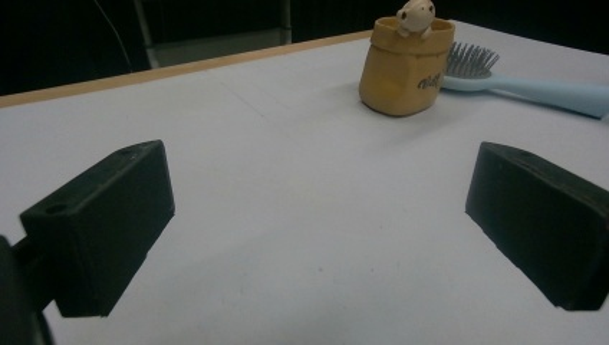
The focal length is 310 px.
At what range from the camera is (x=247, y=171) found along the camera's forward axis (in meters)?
0.234

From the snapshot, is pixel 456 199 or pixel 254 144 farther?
pixel 254 144

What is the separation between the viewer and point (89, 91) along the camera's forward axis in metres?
0.349

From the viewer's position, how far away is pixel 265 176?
23.0cm

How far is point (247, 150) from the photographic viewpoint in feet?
0.841

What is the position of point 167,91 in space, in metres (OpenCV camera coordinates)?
(-0.155, -0.092, 0.351)

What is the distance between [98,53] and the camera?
1.369 m

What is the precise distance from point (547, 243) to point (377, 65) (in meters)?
0.251

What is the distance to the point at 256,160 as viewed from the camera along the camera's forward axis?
0.806 feet

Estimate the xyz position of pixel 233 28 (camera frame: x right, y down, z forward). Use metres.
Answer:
(-0.388, -0.785, 1.683)

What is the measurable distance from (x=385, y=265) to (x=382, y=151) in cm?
11.3

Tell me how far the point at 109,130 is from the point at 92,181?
254 mm

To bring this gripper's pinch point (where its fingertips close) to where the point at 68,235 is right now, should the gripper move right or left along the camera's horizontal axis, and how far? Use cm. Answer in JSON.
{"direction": "left", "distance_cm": 4.8}

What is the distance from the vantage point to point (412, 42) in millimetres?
264

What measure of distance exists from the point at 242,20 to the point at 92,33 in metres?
0.714

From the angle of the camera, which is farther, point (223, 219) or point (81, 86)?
point (81, 86)

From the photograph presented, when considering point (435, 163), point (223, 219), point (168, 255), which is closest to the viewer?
point (168, 255)

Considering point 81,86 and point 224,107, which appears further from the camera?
point 81,86

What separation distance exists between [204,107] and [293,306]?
0.772 ft

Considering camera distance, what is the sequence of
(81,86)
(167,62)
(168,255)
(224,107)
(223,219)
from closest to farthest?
(168,255), (223,219), (224,107), (81,86), (167,62)

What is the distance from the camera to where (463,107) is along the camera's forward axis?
326 mm

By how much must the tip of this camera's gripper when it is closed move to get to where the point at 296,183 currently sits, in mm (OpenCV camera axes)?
(-11, 12, 116)

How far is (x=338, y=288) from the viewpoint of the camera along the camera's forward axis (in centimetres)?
15.9

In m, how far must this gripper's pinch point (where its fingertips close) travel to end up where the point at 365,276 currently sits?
0.086

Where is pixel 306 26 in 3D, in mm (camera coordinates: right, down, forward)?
(12, -1058, 2248)

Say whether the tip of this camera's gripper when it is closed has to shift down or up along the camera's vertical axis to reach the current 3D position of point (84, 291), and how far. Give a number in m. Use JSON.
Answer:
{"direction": "down", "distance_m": 0.028}

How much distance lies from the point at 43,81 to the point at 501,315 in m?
1.748
